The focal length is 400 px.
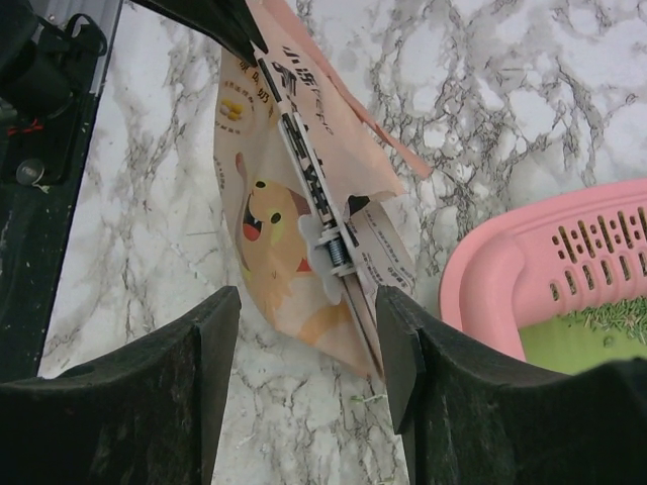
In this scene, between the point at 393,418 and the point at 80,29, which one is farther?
the point at 80,29

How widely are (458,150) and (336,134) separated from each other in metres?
0.185

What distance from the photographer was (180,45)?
0.445 m

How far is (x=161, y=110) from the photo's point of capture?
0.423 meters

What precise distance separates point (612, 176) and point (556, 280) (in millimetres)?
178

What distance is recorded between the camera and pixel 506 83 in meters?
0.395

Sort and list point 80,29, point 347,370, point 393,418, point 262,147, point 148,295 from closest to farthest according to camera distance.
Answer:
point 393,418 → point 262,147 → point 347,370 → point 148,295 → point 80,29

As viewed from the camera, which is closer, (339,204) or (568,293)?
(339,204)

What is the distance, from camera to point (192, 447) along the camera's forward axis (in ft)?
0.301

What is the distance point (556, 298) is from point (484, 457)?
22.8cm

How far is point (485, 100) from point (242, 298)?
304 millimetres

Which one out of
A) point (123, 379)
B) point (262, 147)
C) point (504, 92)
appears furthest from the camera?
point (504, 92)

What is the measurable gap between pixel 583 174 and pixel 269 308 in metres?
0.312

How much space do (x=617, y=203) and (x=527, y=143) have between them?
0.134 metres

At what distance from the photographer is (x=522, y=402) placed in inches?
1.94

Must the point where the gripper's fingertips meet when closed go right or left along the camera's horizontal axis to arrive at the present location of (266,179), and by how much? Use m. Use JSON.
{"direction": "left", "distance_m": 0.029}

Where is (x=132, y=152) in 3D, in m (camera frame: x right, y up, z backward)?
(-0.200, 0.096, -0.411)

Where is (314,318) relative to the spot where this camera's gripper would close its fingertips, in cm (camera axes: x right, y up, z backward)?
(0.0, -2.7, -9.3)

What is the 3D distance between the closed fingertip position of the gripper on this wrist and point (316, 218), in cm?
6.7

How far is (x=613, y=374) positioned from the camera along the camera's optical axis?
0.038 meters

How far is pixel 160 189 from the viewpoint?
1.299ft

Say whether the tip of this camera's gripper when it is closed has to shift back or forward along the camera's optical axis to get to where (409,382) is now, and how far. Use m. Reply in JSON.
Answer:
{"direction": "back", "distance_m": 0.050}

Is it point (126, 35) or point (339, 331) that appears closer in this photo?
point (339, 331)

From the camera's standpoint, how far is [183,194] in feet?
1.287

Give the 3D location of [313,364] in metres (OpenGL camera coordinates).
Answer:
(-0.010, -0.101, -0.337)

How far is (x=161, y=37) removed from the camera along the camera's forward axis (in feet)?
1.479

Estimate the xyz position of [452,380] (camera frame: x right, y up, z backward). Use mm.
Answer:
(23, -25, -73)
